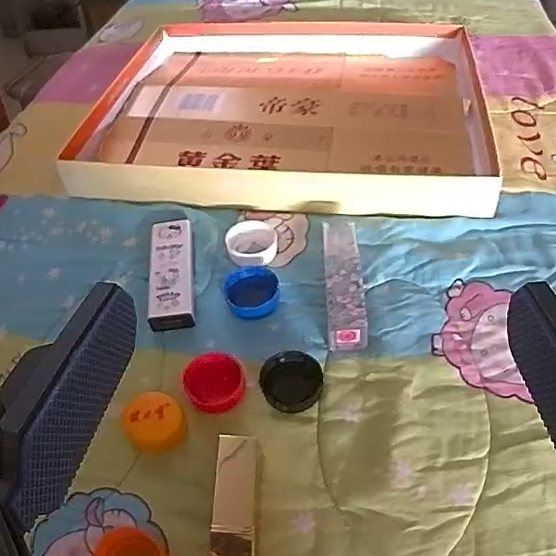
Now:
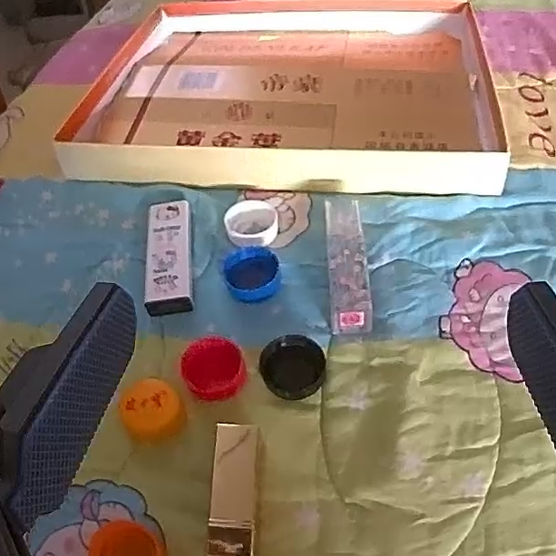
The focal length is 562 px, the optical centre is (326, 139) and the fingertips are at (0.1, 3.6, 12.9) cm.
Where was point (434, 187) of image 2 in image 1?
[428, 209]
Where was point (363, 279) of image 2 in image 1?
[359, 299]
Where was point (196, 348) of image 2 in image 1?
[197, 363]
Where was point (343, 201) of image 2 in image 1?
[339, 223]
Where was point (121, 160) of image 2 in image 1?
[124, 179]
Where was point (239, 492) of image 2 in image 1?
[240, 501]
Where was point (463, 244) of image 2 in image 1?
[456, 265]
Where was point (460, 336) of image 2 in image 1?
[451, 353]
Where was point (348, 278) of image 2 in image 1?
[344, 296]
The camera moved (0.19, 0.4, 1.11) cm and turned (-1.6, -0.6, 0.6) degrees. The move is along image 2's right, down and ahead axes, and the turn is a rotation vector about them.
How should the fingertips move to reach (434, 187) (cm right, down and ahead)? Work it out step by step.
Match in image 1: (428, 209)
Lens distortion: small
With the camera's turn undone = (428, 209) rotated by (1.6, 0.6, -0.6) degrees = (434, 192)
Disparity in y = 192 - 187 = 5 px, too small to triangulate
Depth by eye ~ 33.3 cm
Right of the camera = (x - centre x) * depth / focal length = (434 - 326) * 33.3 / 562 = 6.4 cm
Down from the camera = (y - centre y) * depth / focal length = (187 - 139) * 33.3 / 562 = 2.8 cm
Offset = (right, down, depth) - fingertips = (6.4, 2.8, 33.3) - (0.1, 3.6, 12.9) = (6.3, -0.8, 20.4) cm
Between the fingers? no
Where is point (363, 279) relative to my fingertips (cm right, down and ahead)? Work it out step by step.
Match in image 1: (359, 299)
Lens distortion: small
With the camera's turn undone = (359, 299) rotated by (1.6, 0.6, -0.6) degrees = (366, 282)
Disparity in x = 366 - 363 = 3 px, too small to triangulate
Depth by eye ~ 26.6 cm
Right of the camera ~ 1.8 cm
Down from the camera ~ 6.8 cm
Offset = (right, down, depth) - fingertips = (1.8, 6.8, 26.6) - (0.1, 3.6, 12.9) = (1.7, 3.2, 13.7) cm
Between the fingers? no
